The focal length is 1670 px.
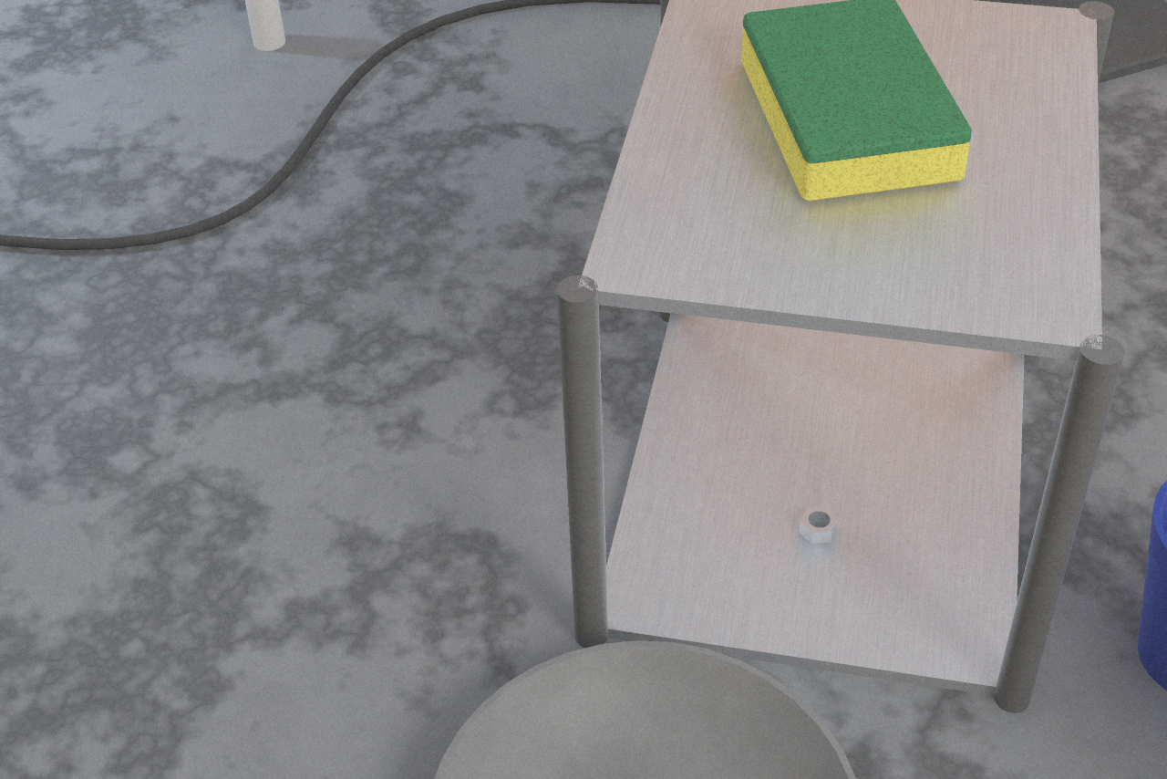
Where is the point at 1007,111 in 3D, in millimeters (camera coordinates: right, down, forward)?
(178, -116, 702)

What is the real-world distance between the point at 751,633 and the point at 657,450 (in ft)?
0.405

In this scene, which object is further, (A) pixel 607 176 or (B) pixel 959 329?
(A) pixel 607 176

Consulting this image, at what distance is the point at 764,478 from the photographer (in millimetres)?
836

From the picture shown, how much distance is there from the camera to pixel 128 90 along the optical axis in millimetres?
1108

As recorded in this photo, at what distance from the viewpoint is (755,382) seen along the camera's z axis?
88.5 centimetres

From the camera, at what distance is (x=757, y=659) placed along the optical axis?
2.510 ft

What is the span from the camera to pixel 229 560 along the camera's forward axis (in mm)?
816

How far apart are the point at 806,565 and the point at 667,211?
217mm

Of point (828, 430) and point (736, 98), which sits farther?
point (828, 430)

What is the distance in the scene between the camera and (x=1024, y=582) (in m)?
0.687

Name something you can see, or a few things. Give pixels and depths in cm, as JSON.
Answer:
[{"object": "nut", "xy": [818, 517], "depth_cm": 81.2}]

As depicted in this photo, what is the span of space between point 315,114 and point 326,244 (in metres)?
0.134

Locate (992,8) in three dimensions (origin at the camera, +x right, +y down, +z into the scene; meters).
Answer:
(0.185, -0.173, 0.758)

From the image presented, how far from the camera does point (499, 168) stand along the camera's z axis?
3.399ft

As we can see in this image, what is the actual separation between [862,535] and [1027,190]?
212mm

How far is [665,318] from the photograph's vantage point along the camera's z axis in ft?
3.052
